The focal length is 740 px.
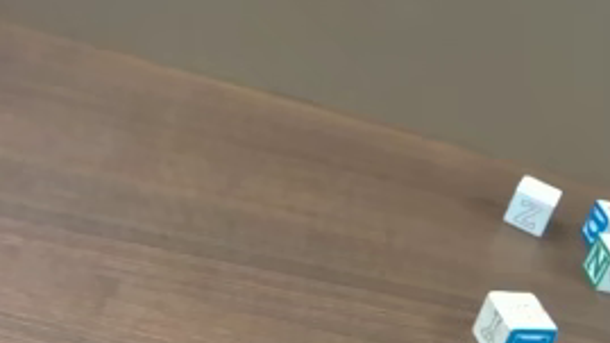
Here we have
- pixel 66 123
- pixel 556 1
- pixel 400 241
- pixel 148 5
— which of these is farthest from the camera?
pixel 148 5

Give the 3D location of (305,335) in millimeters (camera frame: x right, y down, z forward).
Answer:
(1, 83, 375)

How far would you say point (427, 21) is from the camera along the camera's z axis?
588 millimetres

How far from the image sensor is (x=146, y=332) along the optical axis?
0.351 m

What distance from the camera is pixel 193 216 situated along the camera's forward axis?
1.455 ft

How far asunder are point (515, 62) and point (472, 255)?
195 millimetres

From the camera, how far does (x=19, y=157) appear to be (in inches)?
17.93

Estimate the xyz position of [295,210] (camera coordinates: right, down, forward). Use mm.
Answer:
(-5, 25, 477)

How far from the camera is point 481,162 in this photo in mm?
615

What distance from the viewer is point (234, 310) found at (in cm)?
37.9

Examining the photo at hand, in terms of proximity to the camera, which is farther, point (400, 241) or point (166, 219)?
point (400, 241)

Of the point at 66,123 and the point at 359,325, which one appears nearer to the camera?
the point at 359,325

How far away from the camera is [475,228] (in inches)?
20.16

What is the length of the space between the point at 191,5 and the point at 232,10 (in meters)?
0.032

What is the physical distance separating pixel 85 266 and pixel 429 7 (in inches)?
13.36

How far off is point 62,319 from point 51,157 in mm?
146

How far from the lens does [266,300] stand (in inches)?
15.43

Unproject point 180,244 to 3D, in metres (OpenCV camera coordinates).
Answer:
(-0.068, 0.041, 0.417)

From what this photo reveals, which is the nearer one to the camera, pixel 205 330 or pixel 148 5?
pixel 205 330

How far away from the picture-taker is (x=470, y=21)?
1.914 feet

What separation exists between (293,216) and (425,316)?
0.356 feet

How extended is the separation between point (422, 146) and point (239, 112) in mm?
154

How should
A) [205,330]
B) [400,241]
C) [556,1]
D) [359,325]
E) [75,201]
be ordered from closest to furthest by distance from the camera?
[205,330] < [359,325] < [75,201] < [400,241] < [556,1]
